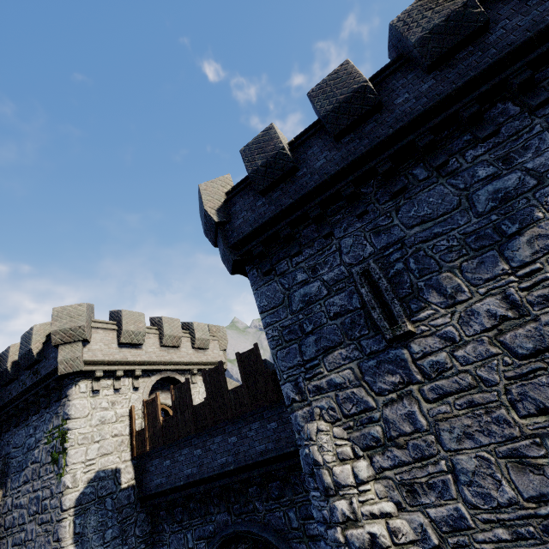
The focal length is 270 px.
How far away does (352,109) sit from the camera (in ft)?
23.2

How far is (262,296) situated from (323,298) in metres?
1.92

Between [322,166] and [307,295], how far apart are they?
11.7 feet

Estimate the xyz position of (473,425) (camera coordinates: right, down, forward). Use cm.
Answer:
(354, 267, 487)

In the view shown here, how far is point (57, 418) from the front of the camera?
12.0 metres

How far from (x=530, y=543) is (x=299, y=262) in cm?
649

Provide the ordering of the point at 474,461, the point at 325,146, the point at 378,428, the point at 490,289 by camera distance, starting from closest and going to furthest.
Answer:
the point at 474,461 → the point at 490,289 → the point at 378,428 → the point at 325,146

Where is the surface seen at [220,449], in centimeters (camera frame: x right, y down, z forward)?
(-210, 673, 1059)

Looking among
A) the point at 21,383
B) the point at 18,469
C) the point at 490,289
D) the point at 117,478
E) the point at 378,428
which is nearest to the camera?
the point at 490,289

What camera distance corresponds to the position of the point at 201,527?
1066 centimetres

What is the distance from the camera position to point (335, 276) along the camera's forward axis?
700 cm

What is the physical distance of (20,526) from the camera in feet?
37.2

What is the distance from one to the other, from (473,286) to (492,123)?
3690 millimetres

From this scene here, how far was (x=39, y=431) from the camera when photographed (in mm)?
12586

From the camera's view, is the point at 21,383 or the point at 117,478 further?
the point at 21,383

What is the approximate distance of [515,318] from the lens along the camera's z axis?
4.95 metres

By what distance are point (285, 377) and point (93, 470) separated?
10.3 metres

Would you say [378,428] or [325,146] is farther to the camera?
[325,146]

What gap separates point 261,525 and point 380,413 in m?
7.38

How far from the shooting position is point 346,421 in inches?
235

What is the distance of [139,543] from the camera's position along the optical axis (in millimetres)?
11312

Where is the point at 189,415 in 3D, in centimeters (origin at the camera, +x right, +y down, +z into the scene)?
(-358, 592, 1152)

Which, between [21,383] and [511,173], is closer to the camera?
[511,173]
